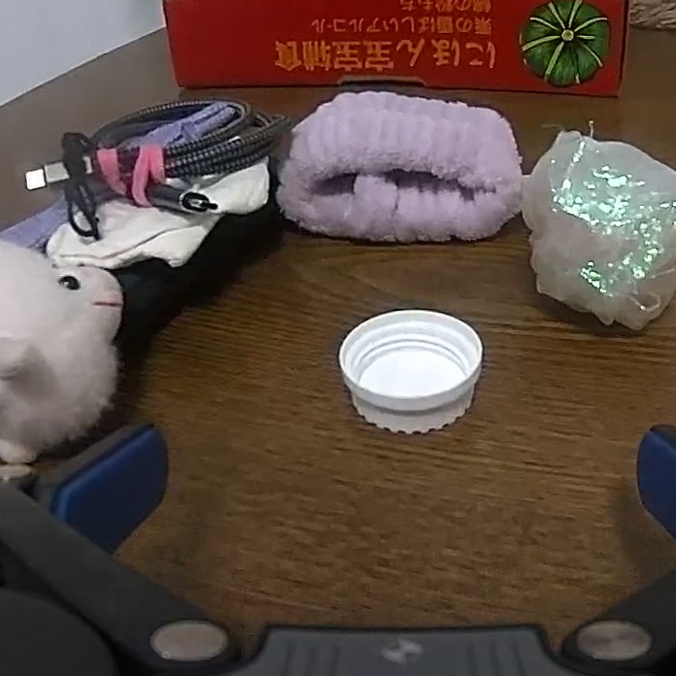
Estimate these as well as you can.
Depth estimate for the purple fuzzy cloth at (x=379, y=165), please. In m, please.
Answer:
0.28 metres.
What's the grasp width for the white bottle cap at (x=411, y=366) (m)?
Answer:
0.04 metres.
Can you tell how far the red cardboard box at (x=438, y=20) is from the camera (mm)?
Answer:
452 millimetres.
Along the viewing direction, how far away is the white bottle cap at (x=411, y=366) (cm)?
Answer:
21 centimetres.
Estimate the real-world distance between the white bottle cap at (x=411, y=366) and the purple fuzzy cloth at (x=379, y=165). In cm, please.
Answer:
10 centimetres.
